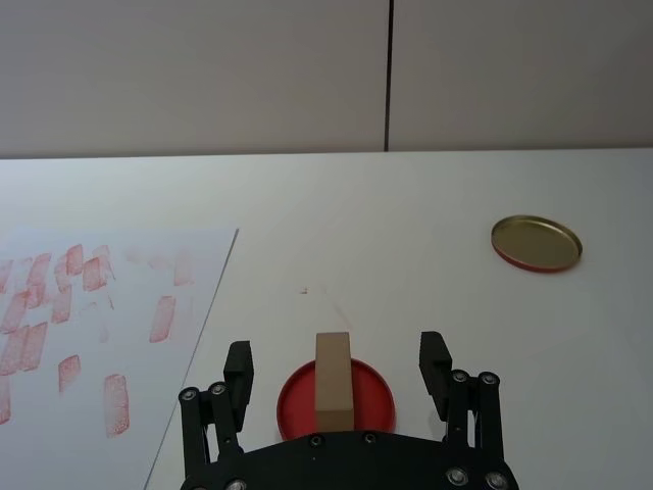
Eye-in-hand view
State how much farther from the camera the spot at <167, 154> is than the spot at <523, 454>. Tell me briefly.
Answer:
I'd say 9.9 inches.
Between the spot at <607, 238> and the spot at <167, 154>, how far is it? Tell me briefly.
Answer:
~17.3 inches
For my depth test, please say which of the spot at <88, 18> and the spot at <384, 337> is the farther object. Tell me briefly.
Answer:
It would be the spot at <88, 18>.
Work out how far the spot at <607, 238> is from the camera's viewpoint. Tell me briefly.
Answer:
Around 12.5 inches.
How far away from the viewer does the spot at <470, 225> sit? Tell me briefly.
Answer:
13.3 inches.
Camera-to-spot at <388, 456> range? Tell me briefly.
Answer:
It's 4.1 inches away.
Measure how far the spot at <523, 454> and the spot at <470, 225> are from each other. Tell me briefly.
Answer:
I'd say 7.2 inches.
